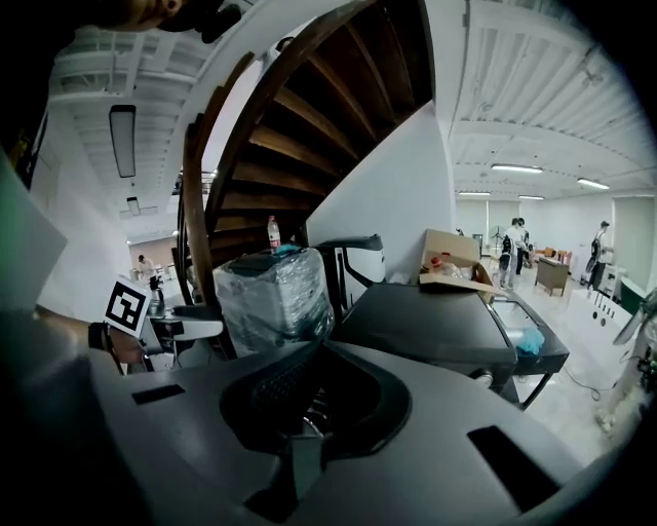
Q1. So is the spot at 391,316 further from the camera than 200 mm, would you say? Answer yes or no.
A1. Yes

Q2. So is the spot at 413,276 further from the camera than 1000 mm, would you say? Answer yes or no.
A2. Yes

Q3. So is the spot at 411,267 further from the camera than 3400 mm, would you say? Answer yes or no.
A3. No

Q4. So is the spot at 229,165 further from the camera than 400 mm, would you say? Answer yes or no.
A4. Yes

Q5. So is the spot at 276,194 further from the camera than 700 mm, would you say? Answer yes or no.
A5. Yes

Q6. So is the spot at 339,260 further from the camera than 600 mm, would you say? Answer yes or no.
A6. Yes

